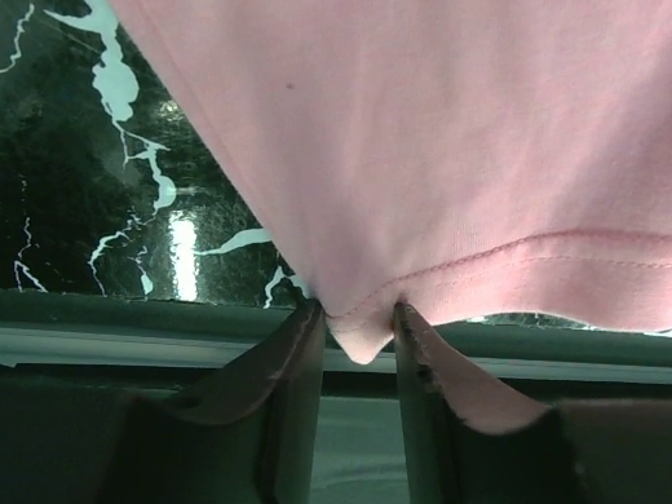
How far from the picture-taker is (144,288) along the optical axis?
5.61 inches

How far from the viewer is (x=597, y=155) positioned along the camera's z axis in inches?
4.50

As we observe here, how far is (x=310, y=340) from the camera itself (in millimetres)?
125

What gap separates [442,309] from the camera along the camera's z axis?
0.469 feet

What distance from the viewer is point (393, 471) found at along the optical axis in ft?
0.71

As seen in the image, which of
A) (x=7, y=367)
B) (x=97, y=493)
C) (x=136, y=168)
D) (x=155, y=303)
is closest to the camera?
(x=97, y=493)

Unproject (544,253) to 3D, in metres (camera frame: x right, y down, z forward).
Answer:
(0.056, 0.001, 0.131)

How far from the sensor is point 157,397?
0.18 m

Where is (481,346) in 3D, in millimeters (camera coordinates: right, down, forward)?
(50, 33, 171)

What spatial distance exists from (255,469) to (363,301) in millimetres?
75

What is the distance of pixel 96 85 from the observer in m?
0.10

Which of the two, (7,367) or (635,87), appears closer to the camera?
(635,87)

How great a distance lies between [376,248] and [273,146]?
38 mm

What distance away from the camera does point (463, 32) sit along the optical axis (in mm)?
96

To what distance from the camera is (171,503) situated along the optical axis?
50 millimetres

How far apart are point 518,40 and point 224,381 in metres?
0.09

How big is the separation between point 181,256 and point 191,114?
0.04m

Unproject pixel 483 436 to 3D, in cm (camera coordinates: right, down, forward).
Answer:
(1.4, 1.8, 4.7)

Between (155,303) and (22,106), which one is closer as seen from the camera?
(22,106)

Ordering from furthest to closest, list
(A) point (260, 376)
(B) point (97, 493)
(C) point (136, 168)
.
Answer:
(C) point (136, 168) → (A) point (260, 376) → (B) point (97, 493)

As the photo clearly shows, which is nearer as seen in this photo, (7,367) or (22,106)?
(22,106)

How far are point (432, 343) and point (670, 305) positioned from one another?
6.9 cm

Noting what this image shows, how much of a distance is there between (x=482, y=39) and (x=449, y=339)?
0.328 ft
